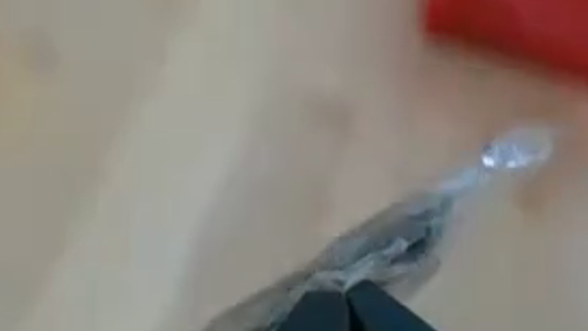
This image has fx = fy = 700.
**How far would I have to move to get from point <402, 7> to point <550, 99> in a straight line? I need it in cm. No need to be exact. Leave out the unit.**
9

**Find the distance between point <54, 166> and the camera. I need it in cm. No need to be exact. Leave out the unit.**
30

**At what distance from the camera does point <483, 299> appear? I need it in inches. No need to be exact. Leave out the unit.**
12

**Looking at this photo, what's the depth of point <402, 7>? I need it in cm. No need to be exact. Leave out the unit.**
37

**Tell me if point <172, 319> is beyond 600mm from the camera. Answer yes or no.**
no

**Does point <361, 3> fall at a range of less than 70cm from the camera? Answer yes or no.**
yes

